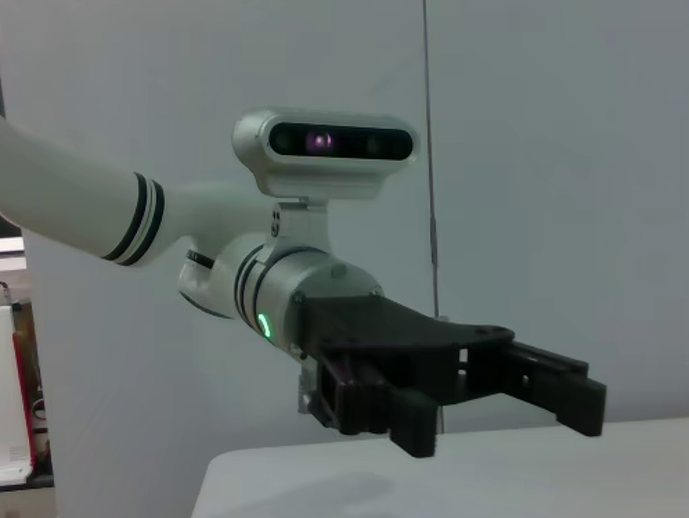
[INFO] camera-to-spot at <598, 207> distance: 29.0 inches
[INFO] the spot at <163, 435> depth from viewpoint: 30.2 inches
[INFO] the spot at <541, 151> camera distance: 28.7 inches
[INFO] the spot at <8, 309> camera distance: 83.7 inches
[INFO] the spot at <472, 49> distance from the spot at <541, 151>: 4.2 inches
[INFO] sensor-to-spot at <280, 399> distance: 29.9 inches
